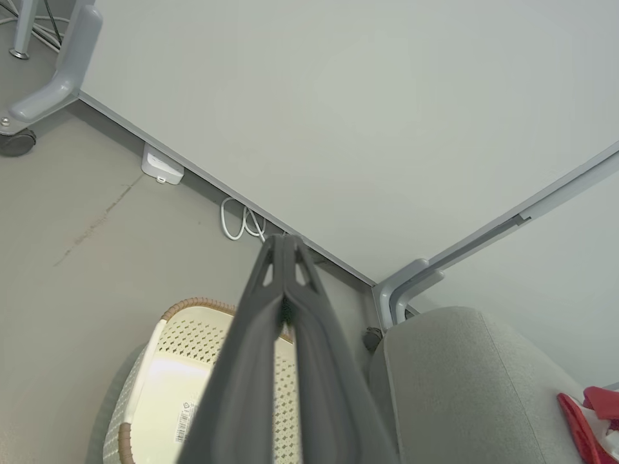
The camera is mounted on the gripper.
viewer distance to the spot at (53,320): 42.4 centimetres
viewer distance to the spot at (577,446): 48.1 centimetres
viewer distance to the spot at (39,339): 39.9 centimetres
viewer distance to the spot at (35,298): 42.2 centimetres
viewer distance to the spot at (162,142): 67.4 centimetres
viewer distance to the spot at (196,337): 48.2 centimetres
